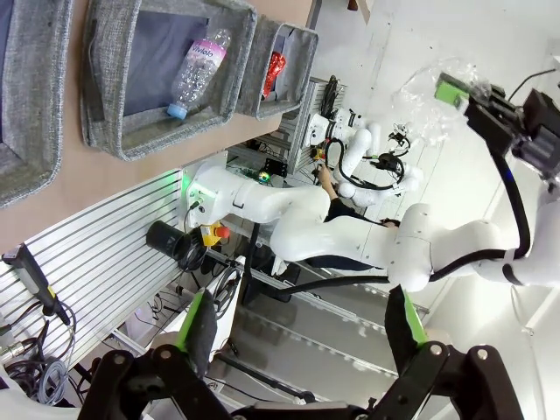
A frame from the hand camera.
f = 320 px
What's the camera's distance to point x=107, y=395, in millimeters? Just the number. 76
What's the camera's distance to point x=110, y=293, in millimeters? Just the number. 733
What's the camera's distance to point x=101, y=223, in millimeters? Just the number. 624
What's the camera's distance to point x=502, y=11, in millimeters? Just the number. 2304
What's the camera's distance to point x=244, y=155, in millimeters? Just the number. 2198
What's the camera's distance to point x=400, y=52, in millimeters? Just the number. 2987
